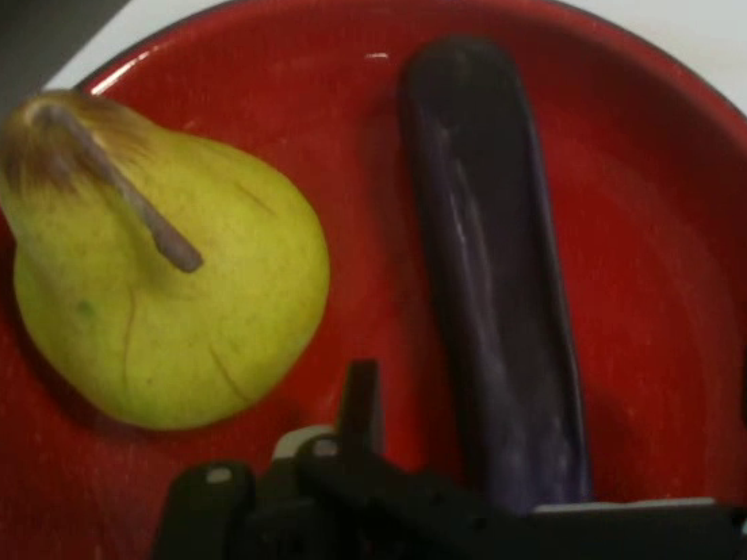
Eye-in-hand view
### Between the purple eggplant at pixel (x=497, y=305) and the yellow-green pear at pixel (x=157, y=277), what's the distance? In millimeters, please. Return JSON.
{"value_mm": 87}

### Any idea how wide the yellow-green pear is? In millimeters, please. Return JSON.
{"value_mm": 74}

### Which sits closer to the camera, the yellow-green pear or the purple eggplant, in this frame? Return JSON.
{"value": "yellow-green pear"}

